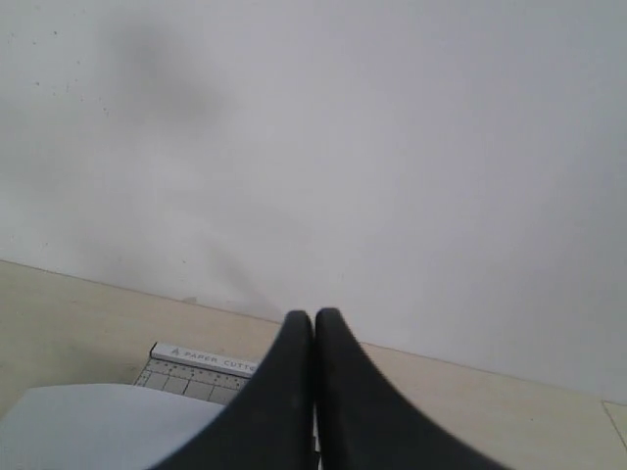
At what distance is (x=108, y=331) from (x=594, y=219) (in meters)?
0.614

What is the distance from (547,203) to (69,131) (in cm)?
59.7

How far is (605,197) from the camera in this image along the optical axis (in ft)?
1.786

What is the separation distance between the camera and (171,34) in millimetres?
552

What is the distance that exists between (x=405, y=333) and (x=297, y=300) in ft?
0.516

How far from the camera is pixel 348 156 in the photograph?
577mm

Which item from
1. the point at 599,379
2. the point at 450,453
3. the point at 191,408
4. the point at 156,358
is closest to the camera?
the point at 450,453

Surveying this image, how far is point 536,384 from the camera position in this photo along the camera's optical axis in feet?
2.193

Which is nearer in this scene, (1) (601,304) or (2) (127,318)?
(1) (601,304)

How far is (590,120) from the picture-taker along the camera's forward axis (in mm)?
511

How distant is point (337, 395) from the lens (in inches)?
3.14

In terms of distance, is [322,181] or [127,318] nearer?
[322,181]

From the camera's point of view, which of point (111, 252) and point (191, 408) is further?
point (111, 252)

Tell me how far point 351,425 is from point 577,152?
0.547 metres

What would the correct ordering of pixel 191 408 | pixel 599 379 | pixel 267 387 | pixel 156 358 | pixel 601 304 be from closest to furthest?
pixel 267 387, pixel 191 408, pixel 156 358, pixel 601 304, pixel 599 379

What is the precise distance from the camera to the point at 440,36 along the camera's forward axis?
500 millimetres

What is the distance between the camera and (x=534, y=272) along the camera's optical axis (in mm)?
600

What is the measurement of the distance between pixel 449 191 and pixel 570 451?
336 mm

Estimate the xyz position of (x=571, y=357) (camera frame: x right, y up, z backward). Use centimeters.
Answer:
(34.4, -18.9, -64.4)

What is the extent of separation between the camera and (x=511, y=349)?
65.5 centimetres

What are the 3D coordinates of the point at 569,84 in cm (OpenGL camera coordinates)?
(26.5, 13.3, -49.9)

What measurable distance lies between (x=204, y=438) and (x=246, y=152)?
0.546m

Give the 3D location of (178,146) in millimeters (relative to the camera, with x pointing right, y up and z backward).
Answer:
(-168, 86, -613)
